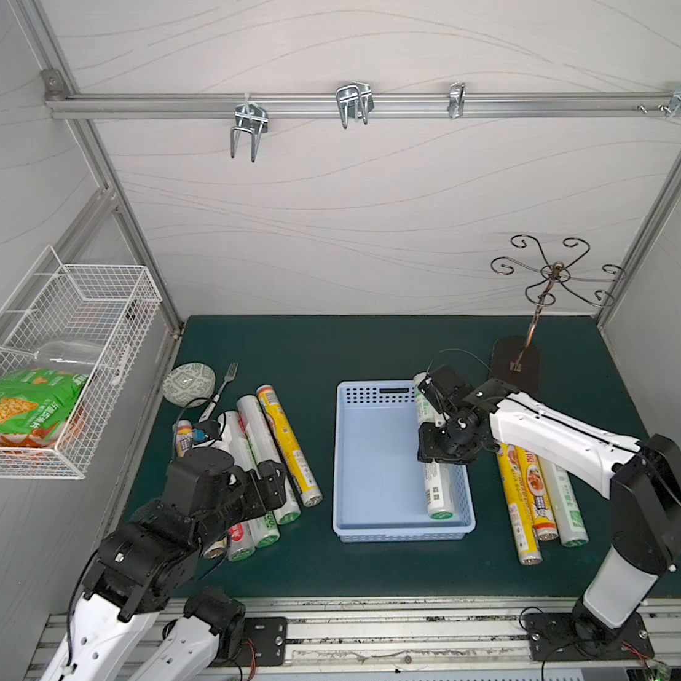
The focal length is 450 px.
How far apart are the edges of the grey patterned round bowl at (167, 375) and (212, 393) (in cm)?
11.0
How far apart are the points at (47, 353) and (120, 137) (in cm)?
49.1
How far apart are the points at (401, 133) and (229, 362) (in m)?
0.652
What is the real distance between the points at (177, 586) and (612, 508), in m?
0.468
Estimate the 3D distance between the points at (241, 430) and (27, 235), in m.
0.511
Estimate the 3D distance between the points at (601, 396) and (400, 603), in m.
0.674
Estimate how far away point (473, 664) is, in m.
0.733
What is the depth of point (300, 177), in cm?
94.7
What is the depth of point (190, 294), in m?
1.177
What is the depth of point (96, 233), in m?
0.865
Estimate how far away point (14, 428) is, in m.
0.532
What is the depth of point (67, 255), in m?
0.787
